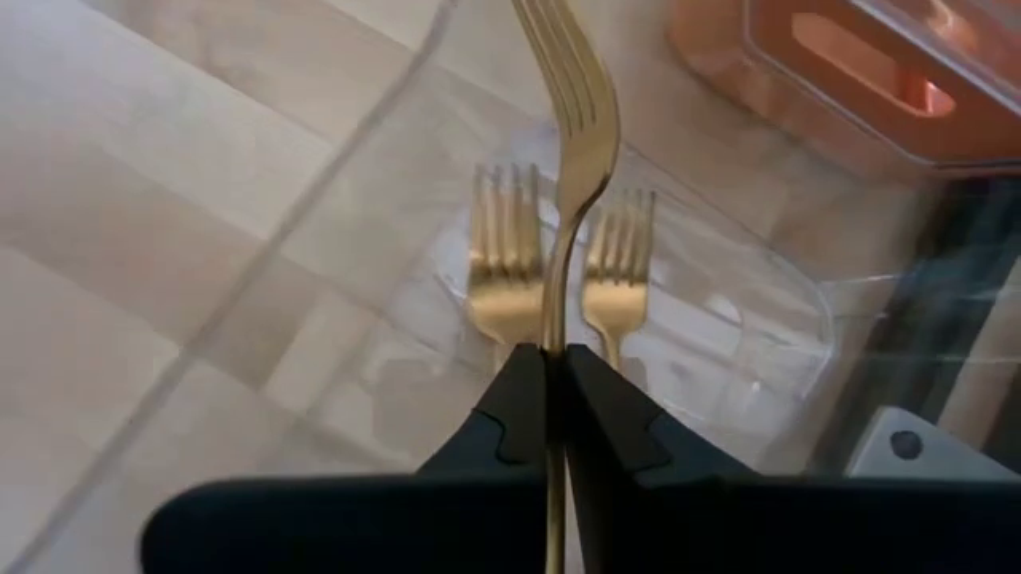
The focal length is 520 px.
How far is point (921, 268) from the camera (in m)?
0.187
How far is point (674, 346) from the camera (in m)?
0.188
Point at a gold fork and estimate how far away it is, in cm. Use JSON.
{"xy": [614, 292], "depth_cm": 17.5}
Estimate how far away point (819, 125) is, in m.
0.185
